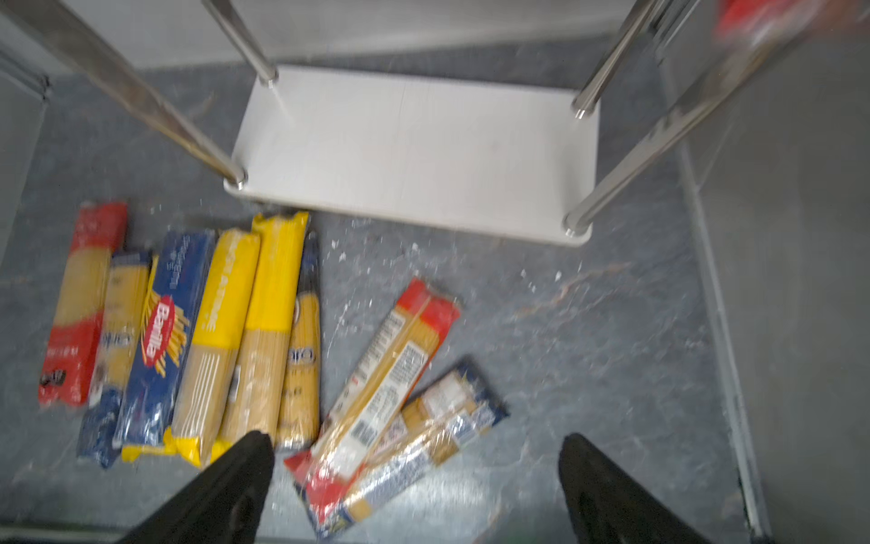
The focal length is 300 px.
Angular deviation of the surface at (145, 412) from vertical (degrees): 80
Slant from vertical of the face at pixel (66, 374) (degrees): 82
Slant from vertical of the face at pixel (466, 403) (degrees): 86
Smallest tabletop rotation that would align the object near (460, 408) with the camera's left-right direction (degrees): 36
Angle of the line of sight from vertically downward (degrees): 13
